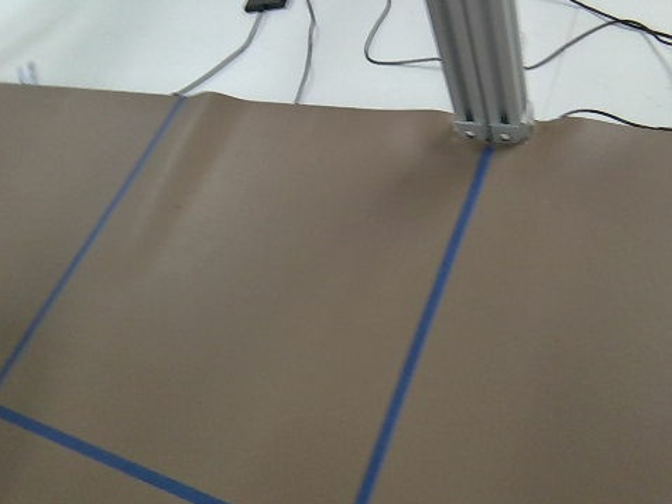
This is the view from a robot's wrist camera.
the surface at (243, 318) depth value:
502 mm
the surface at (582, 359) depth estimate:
459 mm
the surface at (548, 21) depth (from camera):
703 mm
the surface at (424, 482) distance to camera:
443 mm
